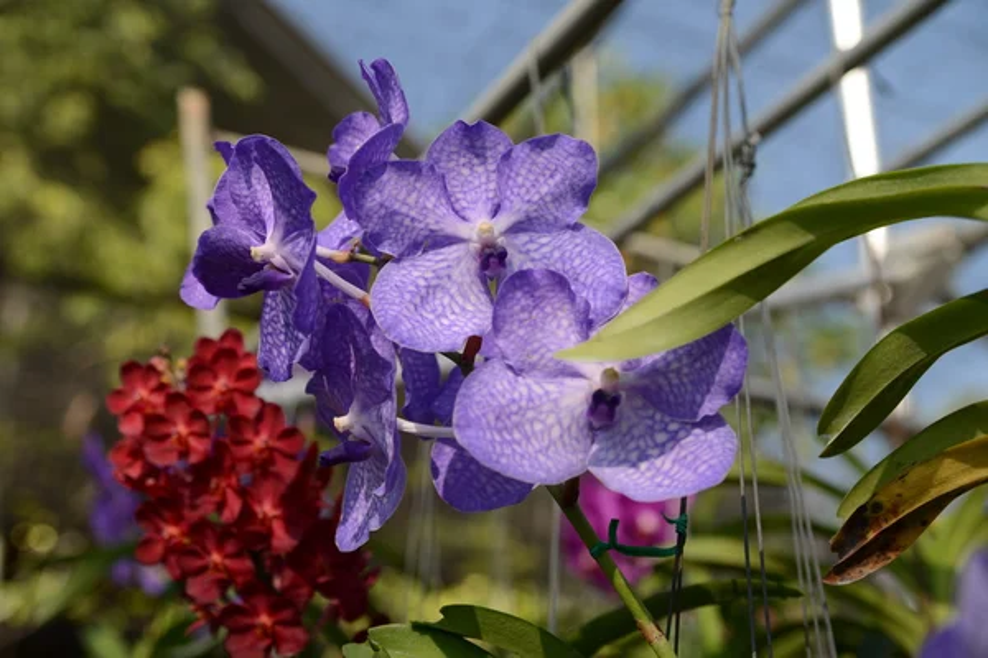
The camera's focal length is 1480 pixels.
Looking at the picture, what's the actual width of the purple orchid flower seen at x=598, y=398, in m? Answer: approx. 0.090 meters
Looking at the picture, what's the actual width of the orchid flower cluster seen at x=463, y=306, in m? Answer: approx. 0.208 meters
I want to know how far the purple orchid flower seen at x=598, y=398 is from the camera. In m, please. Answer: approx. 0.497 meters
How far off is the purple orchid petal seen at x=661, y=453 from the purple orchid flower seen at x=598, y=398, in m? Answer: approx. 0.028 meters
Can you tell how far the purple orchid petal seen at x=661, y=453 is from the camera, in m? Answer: approx. 0.495 meters
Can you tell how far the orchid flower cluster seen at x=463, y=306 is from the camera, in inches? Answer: approx. 20.6 inches
